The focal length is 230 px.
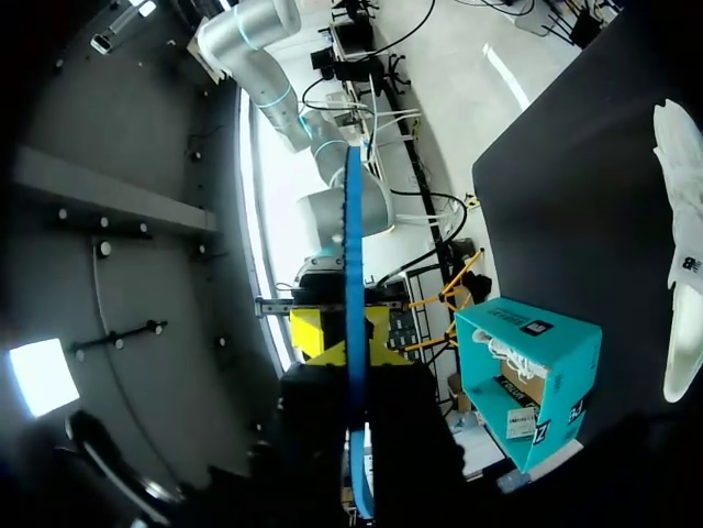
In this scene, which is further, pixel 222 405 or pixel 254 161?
pixel 254 161

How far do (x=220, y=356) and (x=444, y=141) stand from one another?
3908 millimetres

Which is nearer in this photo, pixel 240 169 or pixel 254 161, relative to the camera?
pixel 240 169

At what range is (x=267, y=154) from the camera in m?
3.150

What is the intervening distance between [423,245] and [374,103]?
7.255ft

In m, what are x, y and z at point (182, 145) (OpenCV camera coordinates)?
(-2.559, -1.656, 2.377)

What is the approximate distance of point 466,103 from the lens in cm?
146.8

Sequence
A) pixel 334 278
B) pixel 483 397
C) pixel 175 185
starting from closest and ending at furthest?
pixel 334 278 < pixel 483 397 < pixel 175 185

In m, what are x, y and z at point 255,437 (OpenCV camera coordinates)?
(-1.585, 2.788, 2.544)

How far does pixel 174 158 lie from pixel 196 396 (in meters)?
3.094

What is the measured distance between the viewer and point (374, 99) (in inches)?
105.83

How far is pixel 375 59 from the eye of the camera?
239.5 centimetres

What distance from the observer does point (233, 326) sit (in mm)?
2946

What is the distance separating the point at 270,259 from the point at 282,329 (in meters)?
1.013

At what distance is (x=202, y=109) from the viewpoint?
2.759 m

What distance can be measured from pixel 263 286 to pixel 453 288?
2.341 m

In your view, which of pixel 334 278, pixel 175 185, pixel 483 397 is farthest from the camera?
pixel 175 185

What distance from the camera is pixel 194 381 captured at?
6.543 feet

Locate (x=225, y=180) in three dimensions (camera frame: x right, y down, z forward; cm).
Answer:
(-197.4, -116.6, 294.4)

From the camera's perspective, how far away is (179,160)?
2329 mm

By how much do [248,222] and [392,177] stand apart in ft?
6.939

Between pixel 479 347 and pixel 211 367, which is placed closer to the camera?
pixel 479 347

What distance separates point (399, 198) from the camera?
3193mm
